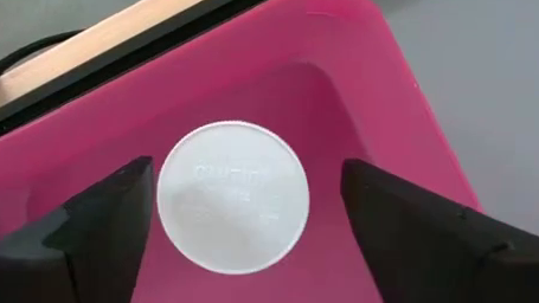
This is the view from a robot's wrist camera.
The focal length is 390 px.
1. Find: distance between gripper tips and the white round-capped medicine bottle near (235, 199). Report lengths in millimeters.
9
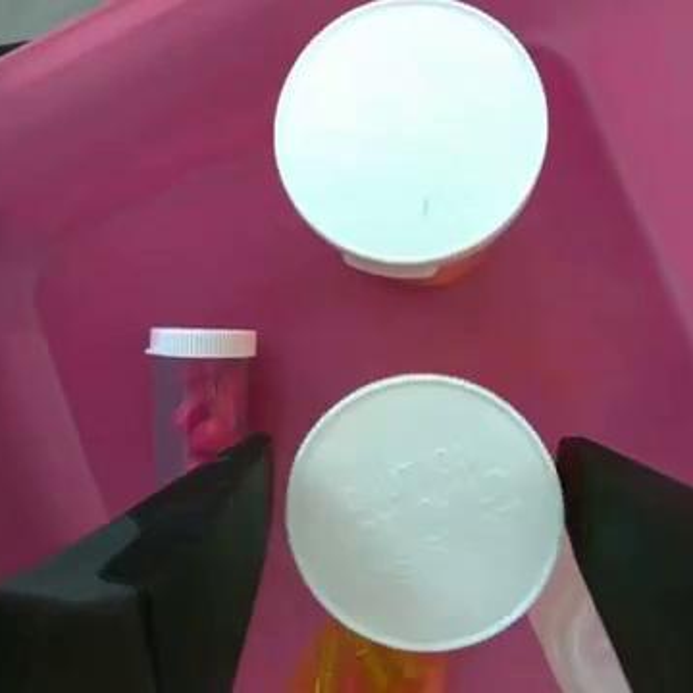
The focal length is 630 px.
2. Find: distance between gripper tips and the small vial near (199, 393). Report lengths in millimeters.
74
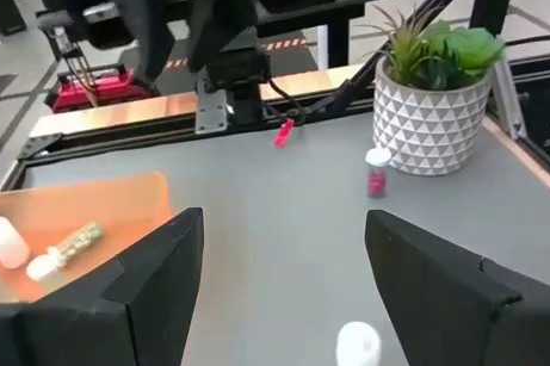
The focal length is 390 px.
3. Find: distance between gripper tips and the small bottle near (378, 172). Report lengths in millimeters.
373
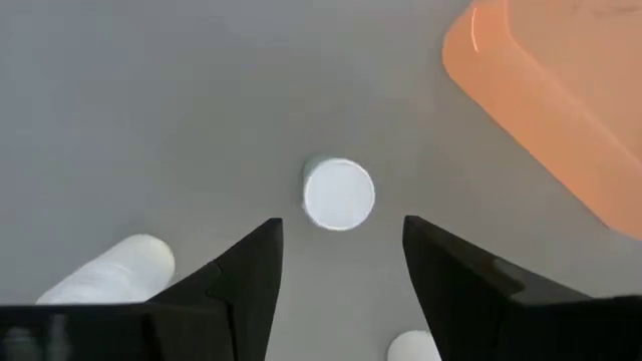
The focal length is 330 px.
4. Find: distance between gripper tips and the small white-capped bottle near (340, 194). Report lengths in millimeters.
21
